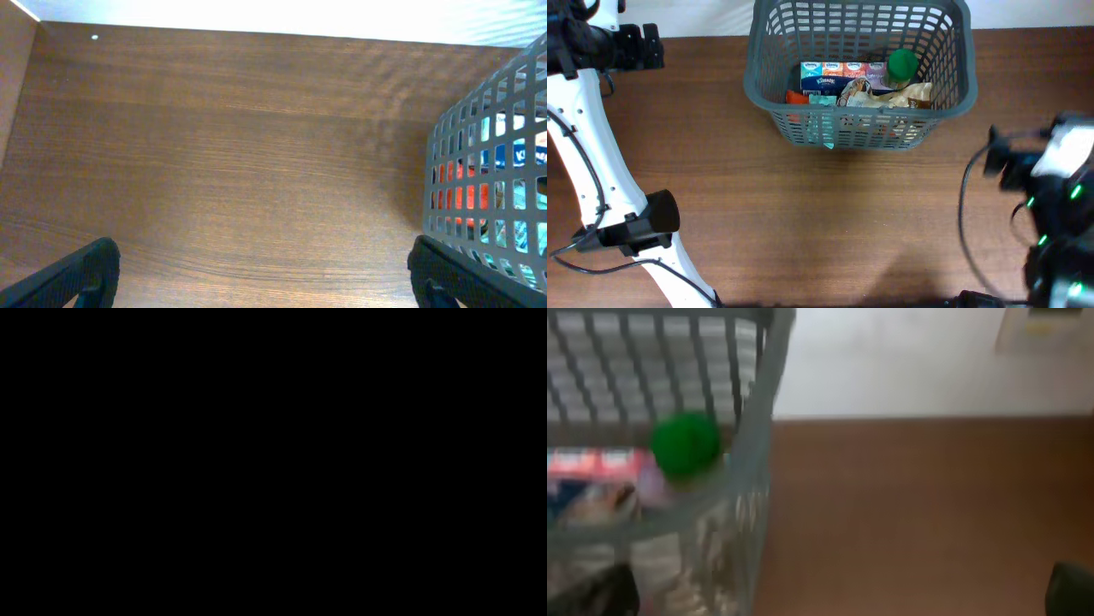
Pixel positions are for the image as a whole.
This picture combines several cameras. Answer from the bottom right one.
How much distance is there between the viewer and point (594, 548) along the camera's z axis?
186mm

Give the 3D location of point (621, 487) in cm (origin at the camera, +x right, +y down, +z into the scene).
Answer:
(-22.2, 2.7, 45.7)

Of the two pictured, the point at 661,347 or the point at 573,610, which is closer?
the point at 573,610

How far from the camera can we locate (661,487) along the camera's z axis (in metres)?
0.460

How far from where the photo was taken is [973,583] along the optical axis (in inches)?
18.26

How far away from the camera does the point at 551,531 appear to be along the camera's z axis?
19.1 cm

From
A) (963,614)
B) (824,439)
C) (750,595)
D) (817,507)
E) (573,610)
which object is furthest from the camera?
(824,439)

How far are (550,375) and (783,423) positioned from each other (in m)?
0.323

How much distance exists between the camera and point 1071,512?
0.534m

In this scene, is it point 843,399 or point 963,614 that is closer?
point 963,614

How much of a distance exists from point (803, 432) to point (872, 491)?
0.161m

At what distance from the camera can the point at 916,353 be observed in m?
0.593

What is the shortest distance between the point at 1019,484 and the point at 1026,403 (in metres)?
0.178

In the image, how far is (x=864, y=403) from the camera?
0.661m

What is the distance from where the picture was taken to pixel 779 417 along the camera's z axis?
0.675 metres

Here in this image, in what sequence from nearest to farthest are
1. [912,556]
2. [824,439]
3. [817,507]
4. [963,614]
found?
[963,614], [912,556], [817,507], [824,439]

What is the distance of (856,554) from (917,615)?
0.326 feet

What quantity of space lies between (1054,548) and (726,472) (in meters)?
0.461

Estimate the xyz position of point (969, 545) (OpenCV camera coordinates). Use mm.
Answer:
(191, 106, 500)

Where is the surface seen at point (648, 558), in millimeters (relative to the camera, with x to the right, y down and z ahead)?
(-84, 47, 204)

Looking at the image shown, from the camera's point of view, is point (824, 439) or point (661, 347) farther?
point (824, 439)

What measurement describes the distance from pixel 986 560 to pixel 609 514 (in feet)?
1.422

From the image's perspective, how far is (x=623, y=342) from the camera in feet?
1.392
